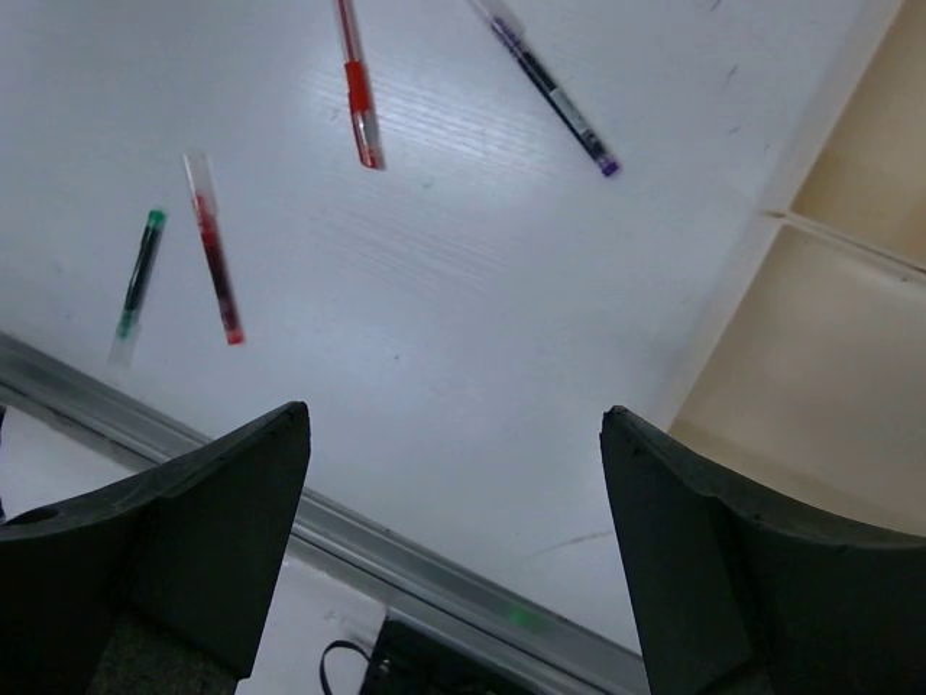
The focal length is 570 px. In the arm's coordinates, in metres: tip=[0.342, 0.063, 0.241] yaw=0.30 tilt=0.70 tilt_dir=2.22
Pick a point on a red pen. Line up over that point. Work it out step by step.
Red pen: at (358, 83)
Where the gripper would land: (566, 298)
Gap right in the image: about -0.136 m
Gap up in the image: about 0.133 m
Image right, in the arm's axes = (cos(yaw), sin(yaw)) = (cos(0.30), sin(0.30)) = (0.955, 0.296)
Image up, in the arm's axes = (-sin(yaw), cos(yaw)) = (-0.296, 0.955)
Move = gap right * image right + gap up * image up = -0.136 * (0.955, 0.296) + 0.133 * (-0.296, 0.955) = (-0.169, 0.087) m
New position = tip + move = (0.342, 0.063) + (-0.169, 0.087) = (0.173, 0.150) m
Length of the move = sqrt((-0.169)^2 + 0.087^2) = 0.190 m
Already lined up (within 0.02 m)? 0.190 >= 0.02, so no
